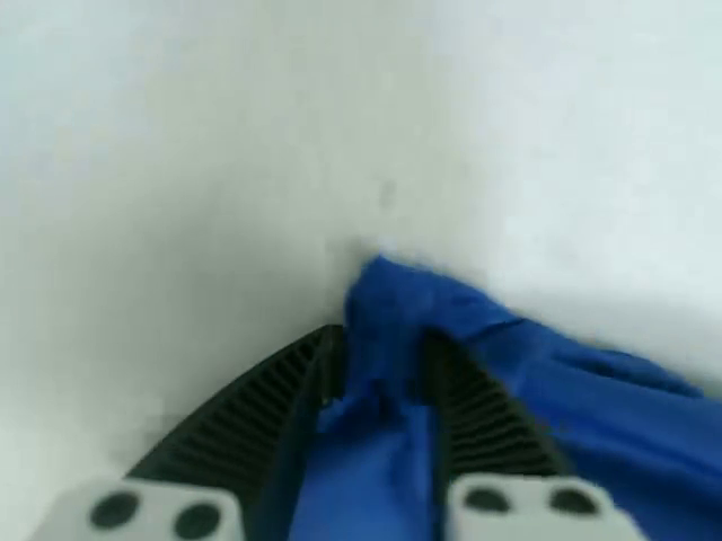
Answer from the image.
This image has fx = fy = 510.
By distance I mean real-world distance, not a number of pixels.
**Question:** Checking: how far is point (575,203) from point (543,380)? No need to be exact.
**Answer:** about 5 cm

**Question:** Does point (107,145) sit beyond the 20 cm mark from the camera? Reply YES or NO.
**Answer:** NO

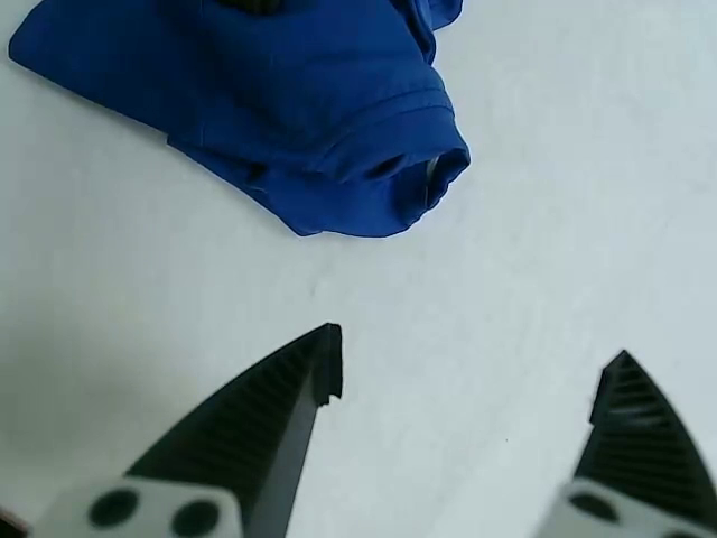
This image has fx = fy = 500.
**Question:** Checking: how far is point (440,404) from point (406,348)? No need to be exact.
**Answer:** about 4 cm

**Question:** Does point (573,434) sit beyond the 61 cm mark from the camera? Reply YES or NO.
**Answer:** NO

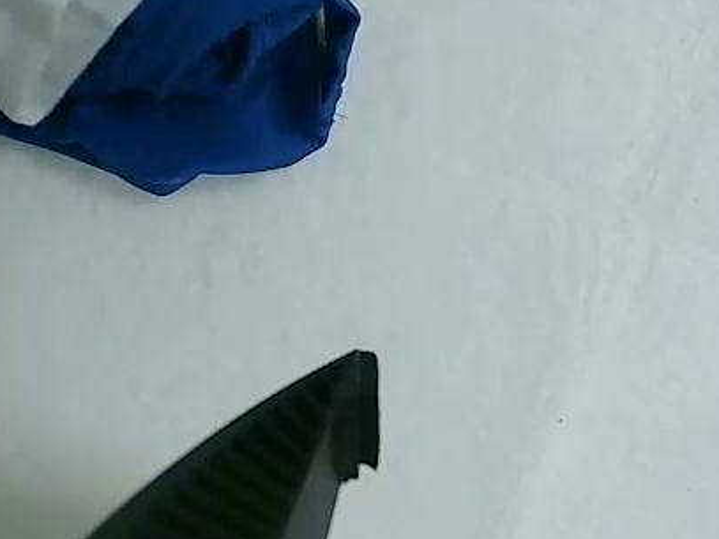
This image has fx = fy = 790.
**Question:** Checking: how far is point (384,501) from point (317,349)? No need to be exact.
**Answer:** about 6 cm

**Question:** Does point (89,417) sit beyond the 22 cm mark from the camera? Reply YES or NO.
**Answer:** YES

